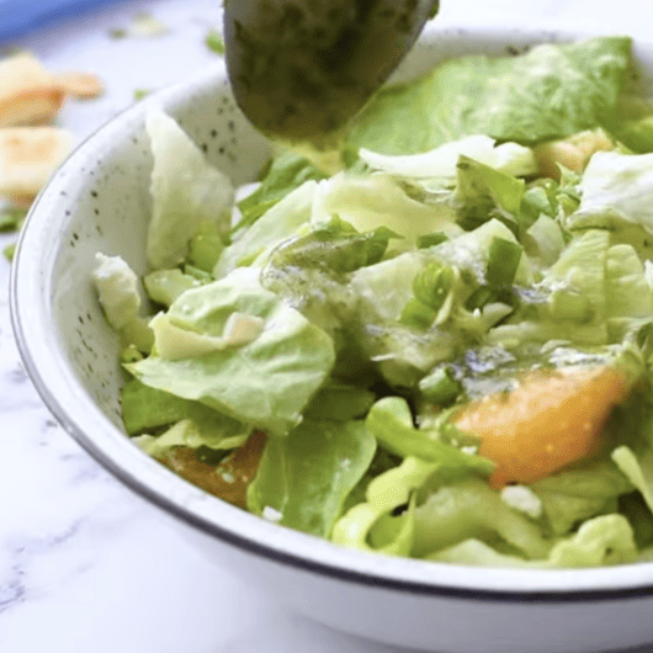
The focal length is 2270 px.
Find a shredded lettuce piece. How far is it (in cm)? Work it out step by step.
Position in the image: (498, 99)
Opposite edges: (350, 128), (628, 69)
Span in pixels = √((628 - 350)² + (128 - 69)²) = 284 px
Physical span ≈ 7.2 cm
Depth = focal length × physical span / span in pixels = 2270 × 7.2 / 284 = 57.5 cm
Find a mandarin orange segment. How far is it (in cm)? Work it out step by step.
Position in the image: (543, 421)
Opposite edges: (477, 451), (630, 381)
Span in pixels = √((630 - 477)² + (451 - 381)²) = 168 px
Physical span ≈ 3.4 cm
Depth = focal length × physical span / span in pixels = 2270 × 3.4 / 168 = 45.9 cm
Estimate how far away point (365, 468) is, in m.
0.469
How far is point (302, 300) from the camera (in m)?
0.487
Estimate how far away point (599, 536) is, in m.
0.451
